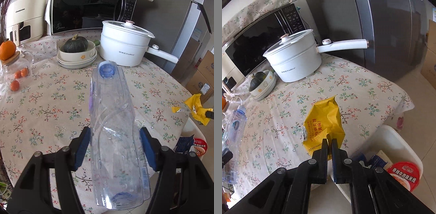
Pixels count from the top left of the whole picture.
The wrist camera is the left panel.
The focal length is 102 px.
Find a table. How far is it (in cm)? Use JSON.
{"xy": [42, 105], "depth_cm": 24.3}
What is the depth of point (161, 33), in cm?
49.7
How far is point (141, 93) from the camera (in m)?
0.35
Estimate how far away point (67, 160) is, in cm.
6.4
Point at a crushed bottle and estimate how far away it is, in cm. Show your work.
Location: (114, 118)
Opposite edges: (90, 139), (139, 131)
Size in pixels = √((139 − 90)² + (139 − 131)²) = 50 px
Physical size ≈ 5.4 cm
Distance from the camera = focal length × physical size / size in pixels = 102 × 5.4 / 50 = 11.0 cm
